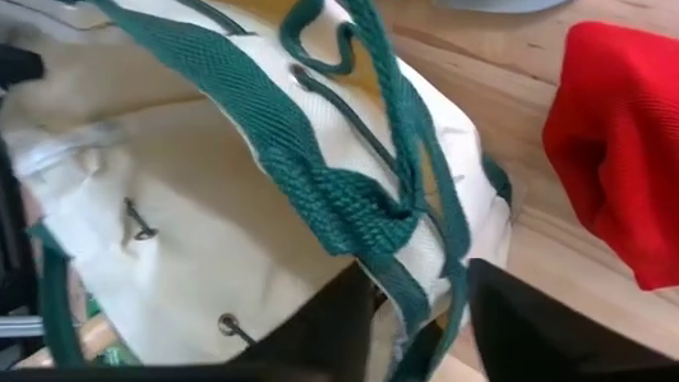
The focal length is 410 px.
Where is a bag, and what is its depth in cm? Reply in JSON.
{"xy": [207, 222], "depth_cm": 20.9}
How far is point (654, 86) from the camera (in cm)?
11.6
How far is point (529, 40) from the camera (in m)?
0.188
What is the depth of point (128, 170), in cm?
20.0
